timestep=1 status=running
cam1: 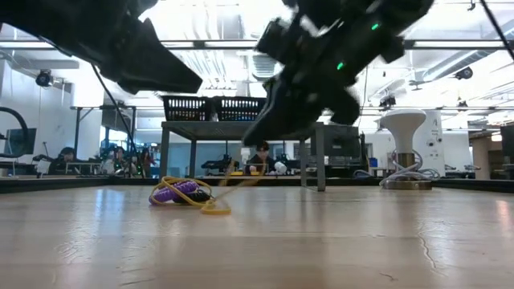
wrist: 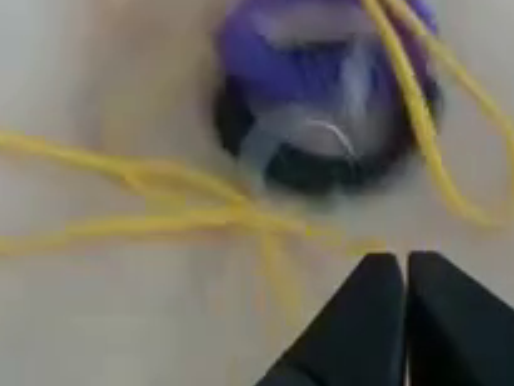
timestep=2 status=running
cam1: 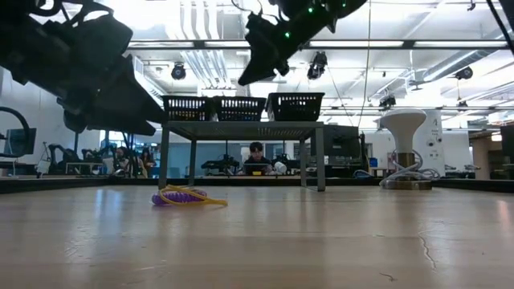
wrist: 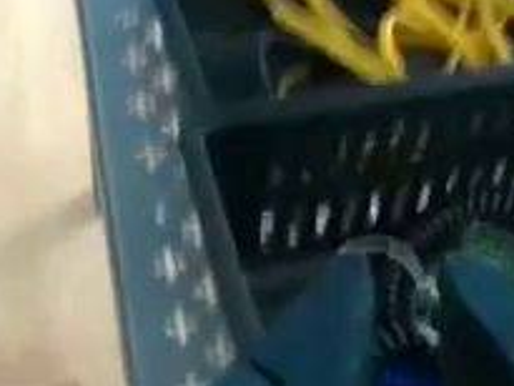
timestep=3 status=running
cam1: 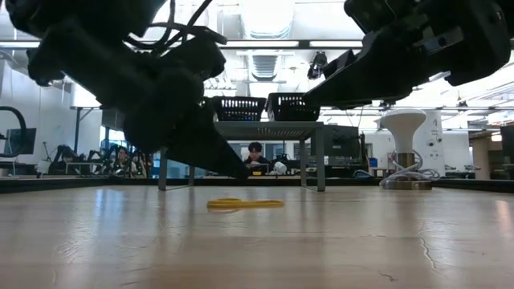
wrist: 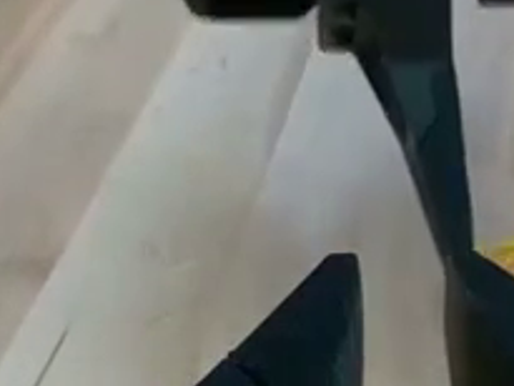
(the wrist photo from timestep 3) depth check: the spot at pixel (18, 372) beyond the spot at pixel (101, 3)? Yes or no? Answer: no
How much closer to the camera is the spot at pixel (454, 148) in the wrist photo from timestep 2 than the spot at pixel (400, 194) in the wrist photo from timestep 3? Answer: 0.068m
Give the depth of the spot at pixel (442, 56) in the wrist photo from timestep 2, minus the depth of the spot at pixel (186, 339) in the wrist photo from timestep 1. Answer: 0.062m
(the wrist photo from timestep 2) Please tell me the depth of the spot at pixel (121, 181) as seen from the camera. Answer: approximately 0.207m
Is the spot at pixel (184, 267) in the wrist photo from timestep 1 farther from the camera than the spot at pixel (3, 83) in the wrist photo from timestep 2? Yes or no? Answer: no
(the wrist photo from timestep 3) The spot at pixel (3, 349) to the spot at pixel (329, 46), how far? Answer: approximately 0.113m
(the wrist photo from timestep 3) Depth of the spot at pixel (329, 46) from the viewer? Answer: approximately 0.213m
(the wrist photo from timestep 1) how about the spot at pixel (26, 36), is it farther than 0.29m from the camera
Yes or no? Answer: no
